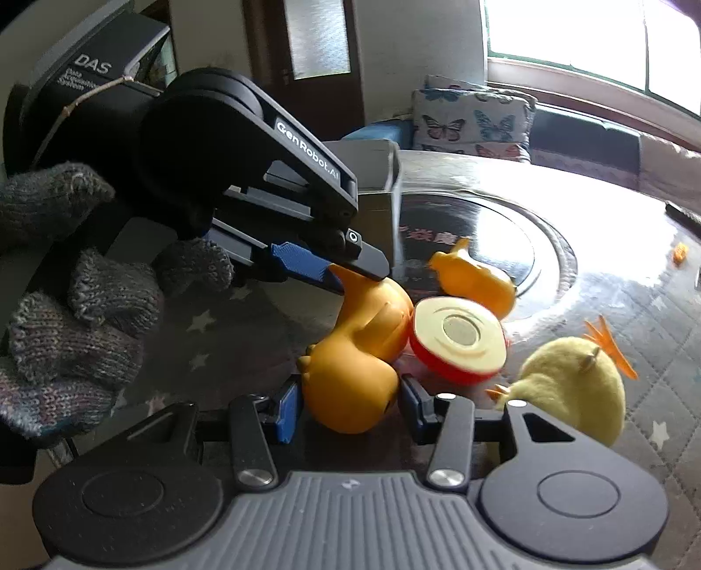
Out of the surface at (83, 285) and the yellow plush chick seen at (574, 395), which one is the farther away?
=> the yellow plush chick seen at (574, 395)
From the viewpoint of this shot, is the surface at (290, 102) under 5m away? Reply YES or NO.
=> YES
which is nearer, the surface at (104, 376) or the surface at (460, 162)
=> the surface at (104, 376)
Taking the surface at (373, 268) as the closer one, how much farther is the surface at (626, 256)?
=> ~0.093m
